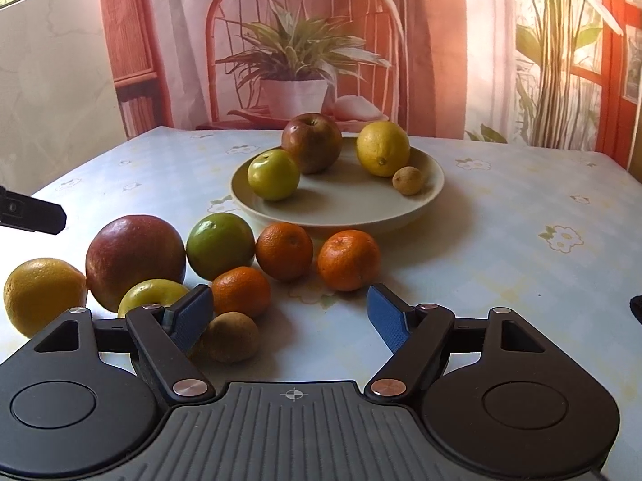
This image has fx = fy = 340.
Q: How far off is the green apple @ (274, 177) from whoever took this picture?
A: 29 cm
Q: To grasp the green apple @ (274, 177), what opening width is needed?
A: 5 cm
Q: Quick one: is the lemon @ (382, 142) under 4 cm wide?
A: no
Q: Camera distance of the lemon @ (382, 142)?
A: 30 cm
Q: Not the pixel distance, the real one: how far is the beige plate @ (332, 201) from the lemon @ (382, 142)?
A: 7 cm
